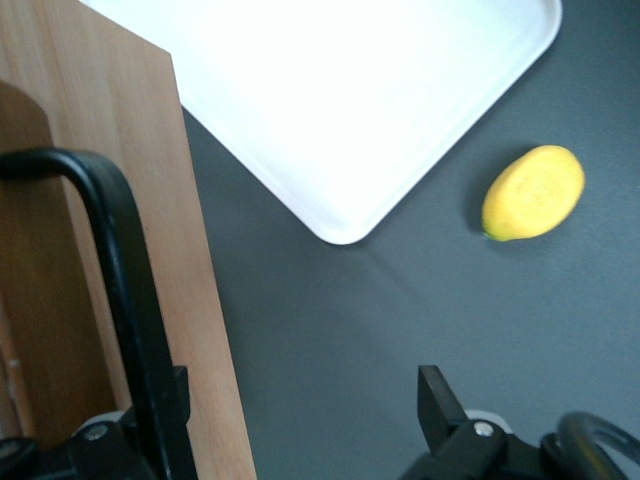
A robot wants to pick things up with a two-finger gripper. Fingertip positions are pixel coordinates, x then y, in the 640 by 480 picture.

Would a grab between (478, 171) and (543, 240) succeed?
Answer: Yes

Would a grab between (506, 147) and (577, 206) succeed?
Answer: Yes

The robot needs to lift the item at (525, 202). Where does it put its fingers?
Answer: [[490, 162], [557, 227]]

